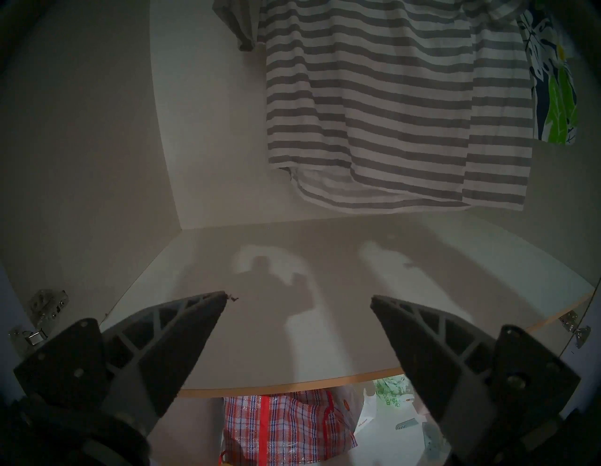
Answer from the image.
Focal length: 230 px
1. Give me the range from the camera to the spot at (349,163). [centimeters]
40.0 cm
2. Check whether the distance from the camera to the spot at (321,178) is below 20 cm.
No
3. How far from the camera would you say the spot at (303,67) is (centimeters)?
37.2 cm
